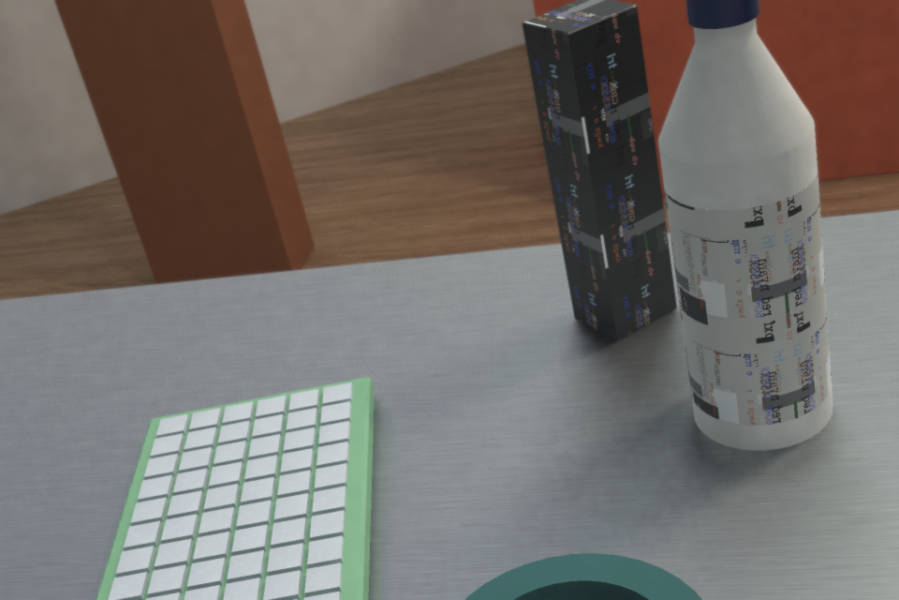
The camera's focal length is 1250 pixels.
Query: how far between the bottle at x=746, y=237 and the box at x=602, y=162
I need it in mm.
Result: 135 millimeters
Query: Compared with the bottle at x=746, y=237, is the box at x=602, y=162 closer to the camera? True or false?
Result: False
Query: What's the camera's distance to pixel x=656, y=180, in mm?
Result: 693 millimeters
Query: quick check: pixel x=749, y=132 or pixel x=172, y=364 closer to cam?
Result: Pixel x=749, y=132
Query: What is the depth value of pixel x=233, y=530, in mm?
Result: 612 millimeters
